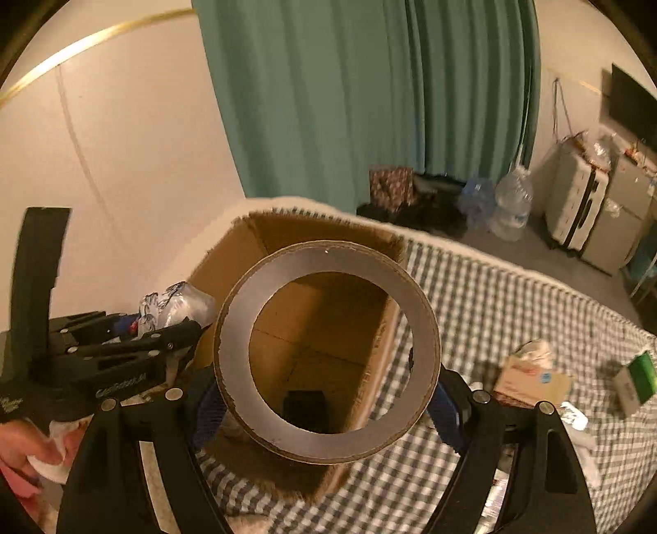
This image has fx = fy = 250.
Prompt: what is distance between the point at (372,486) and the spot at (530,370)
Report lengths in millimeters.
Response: roughly 228 mm

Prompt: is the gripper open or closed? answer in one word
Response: open

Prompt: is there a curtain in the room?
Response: yes, there's a curtain hanging at the back.

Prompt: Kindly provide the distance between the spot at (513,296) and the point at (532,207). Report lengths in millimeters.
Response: roughly 1655 mm

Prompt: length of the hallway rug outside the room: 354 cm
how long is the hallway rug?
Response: 354 cm long

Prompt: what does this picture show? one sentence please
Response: a gripper holds a roll of tape over an open cardboard box on a checked bed, with curtains and suitcases in the background.

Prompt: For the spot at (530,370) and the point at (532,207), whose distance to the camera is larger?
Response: the point at (532,207)

